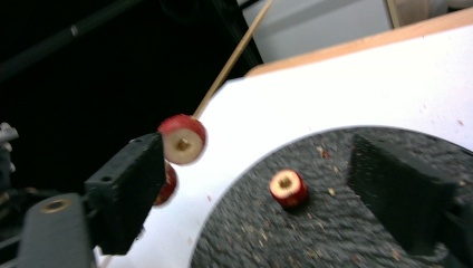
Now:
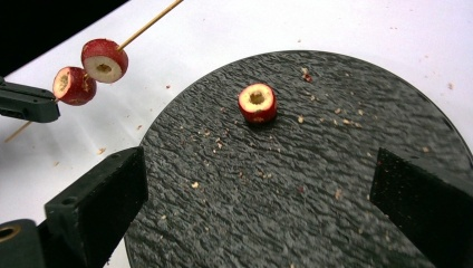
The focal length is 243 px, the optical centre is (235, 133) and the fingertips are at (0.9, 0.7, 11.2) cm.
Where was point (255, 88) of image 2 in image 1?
[281, 176]
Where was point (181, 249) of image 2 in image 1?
out of view
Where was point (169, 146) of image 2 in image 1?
[218, 250]
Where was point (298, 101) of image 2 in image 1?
[323, 175]
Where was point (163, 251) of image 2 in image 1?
out of view
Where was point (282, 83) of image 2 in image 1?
[304, 164]
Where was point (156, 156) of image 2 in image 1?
[209, 263]
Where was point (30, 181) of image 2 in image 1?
out of view
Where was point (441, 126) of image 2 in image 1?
[463, 157]
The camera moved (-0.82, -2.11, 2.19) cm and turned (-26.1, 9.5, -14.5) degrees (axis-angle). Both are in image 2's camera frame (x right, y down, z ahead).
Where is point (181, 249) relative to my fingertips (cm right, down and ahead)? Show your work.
Match in image 1: out of view, so can't triangulate
Depth by eye ~ 14.5 cm
Right of the camera = (x - centre x) * depth / focal length = (181 - 235) * 14.5 / 243 = -3.2 cm
Down from the camera = (y - centre y) * depth / focal length = (249 - 133) * 14.5 / 243 = 6.9 cm
Offset = (right, down, depth) - fingertips = (-3.2, 6.9, 14.5) - (0.9, 0.7, 11.2) = (-4.1, 6.2, 3.3) cm
Between the fingers? no
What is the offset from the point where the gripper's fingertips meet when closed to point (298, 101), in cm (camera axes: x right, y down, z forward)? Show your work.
Match in image 1: (323, 175)
Lens distortion: small
With the camera's turn undone = (323, 175) rotated by (26.1, -9.5, 14.5) degrees = (281, 79)
Shift in y = 79 - 101 = -22 px
Pixels from centre = 79 - 133 = -54 px
Depth = (focal length * move down - pixels from centre * move ahead) / shift = (243 * (-2.11) - (-54) * 2.19) / (-22) = (-512.73 - (-118.26)) / (-22) = -394.47 / (-22) = 17.9 cm
Right of the camera = (x - centre x) * depth / focal length = (298 - 235) * 17.9 / 243 = 4.6 cm
Down from the camera = (y - centre y) * depth / focal length = (101 - 133) * 17.9 / 243 = -2.4 cm
Offset = (right, down, depth) - fingertips = (4.6, -2.4, 17.9) - (0.9, 0.7, 11.2) = (3.7, -3.1, 6.7) cm
Between the fingers? no
